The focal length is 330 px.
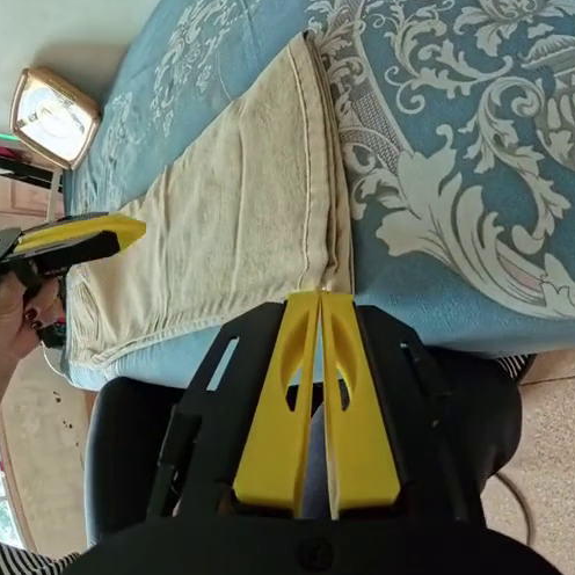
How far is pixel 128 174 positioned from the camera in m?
0.688

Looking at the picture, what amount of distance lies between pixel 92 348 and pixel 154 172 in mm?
464

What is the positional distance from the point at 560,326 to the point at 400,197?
5.01 inches

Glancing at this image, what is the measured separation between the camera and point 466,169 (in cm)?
16.8

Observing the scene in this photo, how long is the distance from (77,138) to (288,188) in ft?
4.416

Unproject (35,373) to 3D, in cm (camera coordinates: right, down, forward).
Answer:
(-269.2, 86.4, 281.3)

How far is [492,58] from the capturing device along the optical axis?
0.155 meters

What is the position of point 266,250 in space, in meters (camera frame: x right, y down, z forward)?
(-0.019, -0.032, 0.288)

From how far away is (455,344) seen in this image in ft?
0.606

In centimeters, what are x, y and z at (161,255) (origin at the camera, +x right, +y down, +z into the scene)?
(-18.8, -4.8, 46.9)

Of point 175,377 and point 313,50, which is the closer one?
point 313,50

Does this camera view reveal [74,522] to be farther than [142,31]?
Yes

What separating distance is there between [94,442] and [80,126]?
1206 millimetres

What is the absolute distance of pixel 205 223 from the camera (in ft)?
1.239

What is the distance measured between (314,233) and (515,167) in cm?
14.2

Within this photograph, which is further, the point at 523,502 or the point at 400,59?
the point at 523,502

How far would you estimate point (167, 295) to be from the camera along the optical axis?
0.442 metres

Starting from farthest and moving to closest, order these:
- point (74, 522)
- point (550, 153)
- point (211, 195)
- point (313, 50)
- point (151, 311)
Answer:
1. point (74, 522)
2. point (151, 311)
3. point (211, 195)
4. point (313, 50)
5. point (550, 153)

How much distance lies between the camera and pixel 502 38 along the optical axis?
5.85 inches

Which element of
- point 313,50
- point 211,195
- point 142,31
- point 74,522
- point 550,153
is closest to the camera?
point 550,153

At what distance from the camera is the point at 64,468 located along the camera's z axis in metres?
2.744

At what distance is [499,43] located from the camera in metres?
0.151

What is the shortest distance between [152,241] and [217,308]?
233 mm
